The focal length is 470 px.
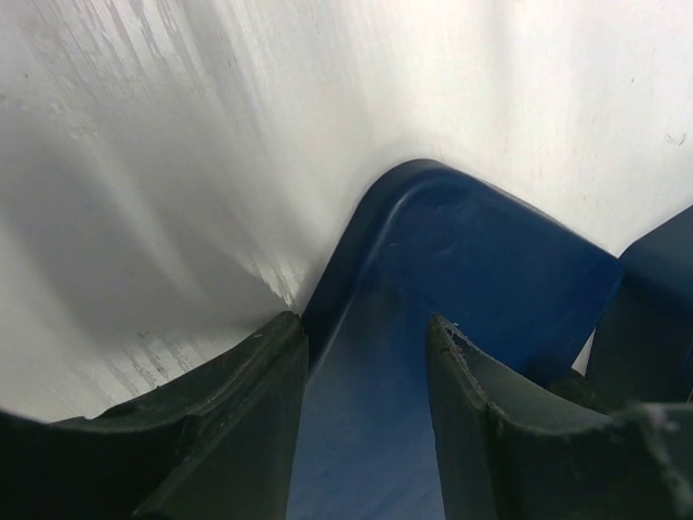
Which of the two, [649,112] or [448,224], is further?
[649,112]

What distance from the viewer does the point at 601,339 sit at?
0.908ft

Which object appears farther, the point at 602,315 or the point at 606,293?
the point at 602,315

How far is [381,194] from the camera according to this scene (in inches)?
5.53

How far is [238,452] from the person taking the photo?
0.083 m

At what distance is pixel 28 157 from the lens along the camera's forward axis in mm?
97

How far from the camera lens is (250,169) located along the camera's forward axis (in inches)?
4.81

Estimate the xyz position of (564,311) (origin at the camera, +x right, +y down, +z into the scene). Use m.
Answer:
(0.112, 0.026, 0.234)

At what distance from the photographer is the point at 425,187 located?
143 millimetres

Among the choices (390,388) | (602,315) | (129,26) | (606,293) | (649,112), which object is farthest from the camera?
(602,315)

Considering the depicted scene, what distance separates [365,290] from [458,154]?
2.20 inches

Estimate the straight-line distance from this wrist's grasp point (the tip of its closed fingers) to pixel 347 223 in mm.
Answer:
30

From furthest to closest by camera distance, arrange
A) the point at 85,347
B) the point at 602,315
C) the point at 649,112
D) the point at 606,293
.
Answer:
the point at 602,315, the point at 606,293, the point at 649,112, the point at 85,347

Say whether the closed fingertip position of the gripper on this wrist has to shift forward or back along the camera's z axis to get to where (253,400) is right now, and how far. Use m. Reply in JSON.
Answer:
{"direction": "back", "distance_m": 0.057}

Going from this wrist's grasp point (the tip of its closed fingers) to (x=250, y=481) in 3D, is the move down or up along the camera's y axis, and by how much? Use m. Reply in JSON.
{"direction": "down", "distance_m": 0.024}

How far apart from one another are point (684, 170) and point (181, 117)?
0.270 metres

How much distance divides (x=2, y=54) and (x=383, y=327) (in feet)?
0.403

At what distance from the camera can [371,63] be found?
0.126 metres

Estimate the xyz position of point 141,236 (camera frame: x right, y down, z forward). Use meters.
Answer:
(-0.049, -0.006, 0.116)

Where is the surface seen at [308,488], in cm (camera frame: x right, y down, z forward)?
(-1.5, 9.1, 18.6)

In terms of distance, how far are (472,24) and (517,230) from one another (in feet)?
0.255

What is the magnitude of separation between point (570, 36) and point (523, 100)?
28 millimetres

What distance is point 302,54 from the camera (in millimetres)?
116

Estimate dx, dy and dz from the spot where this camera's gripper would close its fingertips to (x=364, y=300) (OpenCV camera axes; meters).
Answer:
(0.001, -0.006, 0.003)

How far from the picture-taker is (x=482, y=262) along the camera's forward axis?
6.99 inches

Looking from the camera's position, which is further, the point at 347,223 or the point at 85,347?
the point at 347,223

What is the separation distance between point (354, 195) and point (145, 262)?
60 mm
